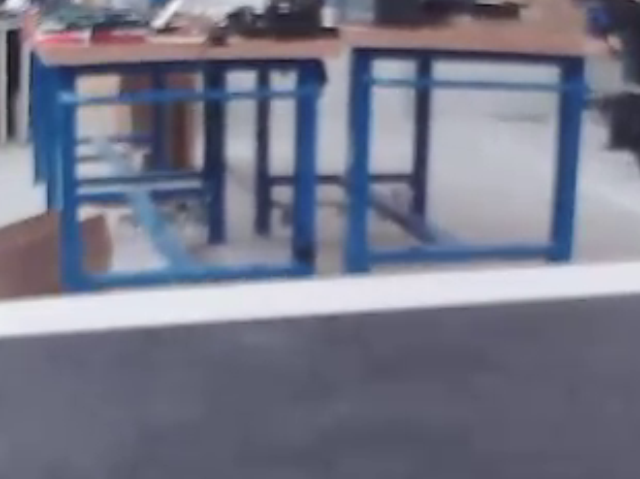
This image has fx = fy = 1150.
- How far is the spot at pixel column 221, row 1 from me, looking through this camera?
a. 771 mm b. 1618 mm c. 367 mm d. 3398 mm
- d. 3398 mm
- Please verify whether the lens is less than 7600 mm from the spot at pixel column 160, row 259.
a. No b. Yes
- b. Yes
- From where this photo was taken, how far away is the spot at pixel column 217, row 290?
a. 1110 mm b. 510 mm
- a. 1110 mm
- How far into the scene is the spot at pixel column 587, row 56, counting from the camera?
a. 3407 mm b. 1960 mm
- a. 3407 mm
